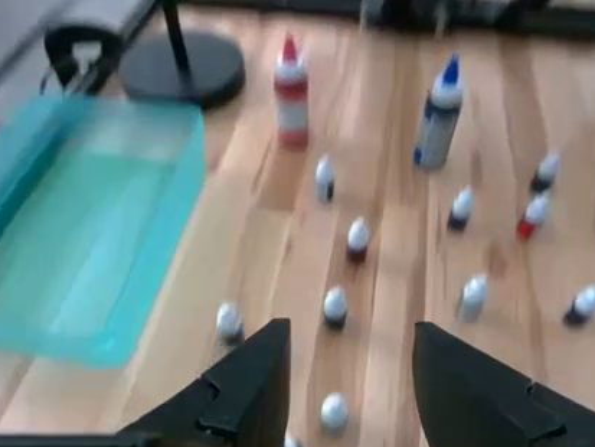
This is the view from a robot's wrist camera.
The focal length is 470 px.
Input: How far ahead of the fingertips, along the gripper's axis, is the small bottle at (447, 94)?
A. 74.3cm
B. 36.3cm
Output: B
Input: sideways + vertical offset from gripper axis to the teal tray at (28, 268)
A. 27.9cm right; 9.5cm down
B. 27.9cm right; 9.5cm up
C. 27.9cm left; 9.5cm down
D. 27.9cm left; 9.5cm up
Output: C
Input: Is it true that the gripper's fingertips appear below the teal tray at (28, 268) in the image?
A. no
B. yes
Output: B
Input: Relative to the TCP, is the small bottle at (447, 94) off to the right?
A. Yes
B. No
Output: A
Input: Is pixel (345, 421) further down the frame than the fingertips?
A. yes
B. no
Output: A
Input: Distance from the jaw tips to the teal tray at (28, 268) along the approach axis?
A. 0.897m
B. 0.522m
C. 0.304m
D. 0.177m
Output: C
